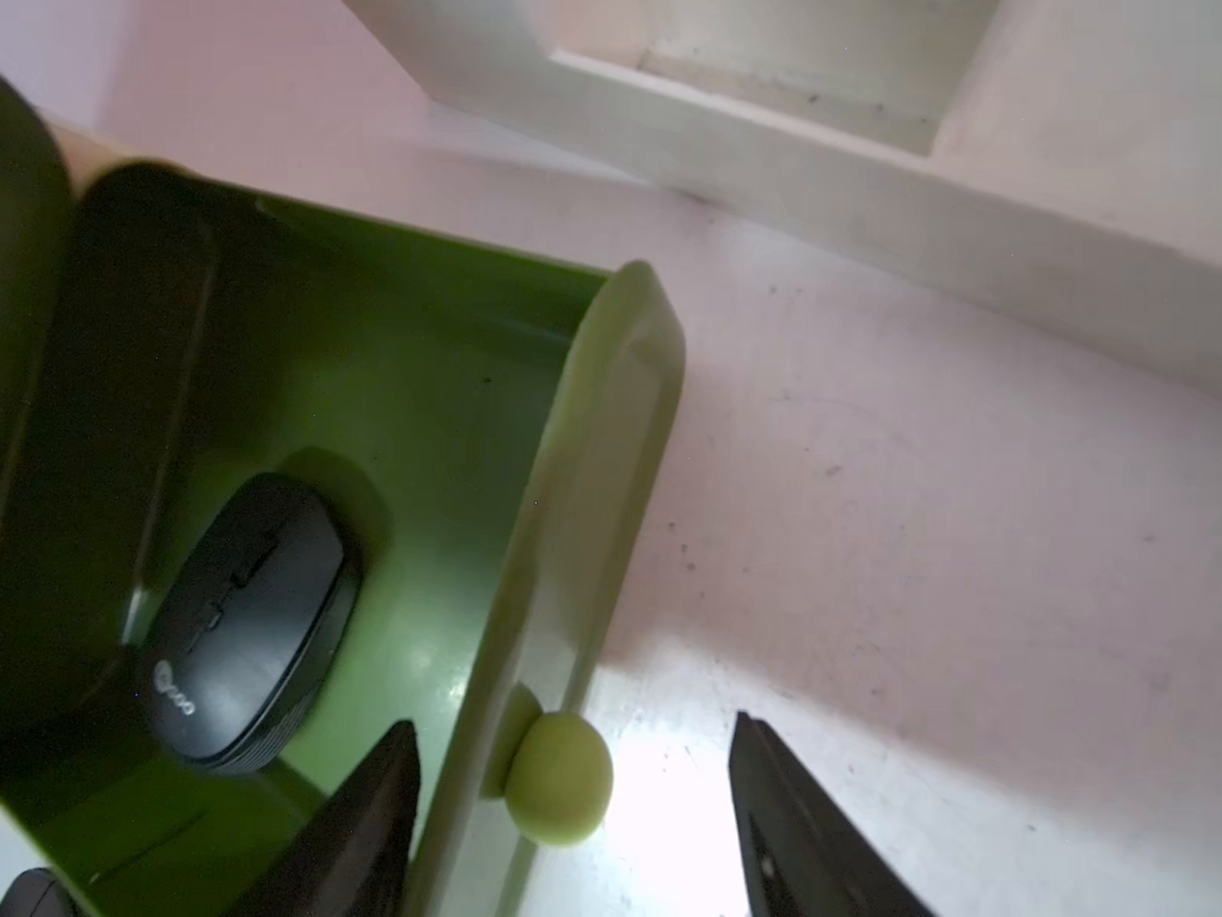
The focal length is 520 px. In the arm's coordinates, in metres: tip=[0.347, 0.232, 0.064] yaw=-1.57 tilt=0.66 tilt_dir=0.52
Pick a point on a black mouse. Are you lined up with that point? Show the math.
Black mouse: pixel (242, 643)
Spot straight below the gripper: (602, 732)
Offset right in the picture ≈ -0.131 m
Offset up in the picture ≈ 0.000 m
Picture right, in the arm's axes = (cos(yaw), sin(yaw)) = (cos(-1.57), sin(-1.57)) = (0.001, -1.000)
Picture up, in the arm's axes = (-sin(yaw), cos(yaw)) = (1.000, 0.001)
Move = offset right × picture right + offset up × picture up = -0.131 × (0.001, -1.000) + 0.000 × (1.000, 0.001) = (0.000, 0.131) m
Target = tip + move = (0.347, 0.232) + (0.000, 0.131) = (0.347, 0.363) m
Length of the move = √(0.000² + 0.131²) = 0.131 m
Lined up (within 0.02 m)? 0.131 ≥ 0.02, so no
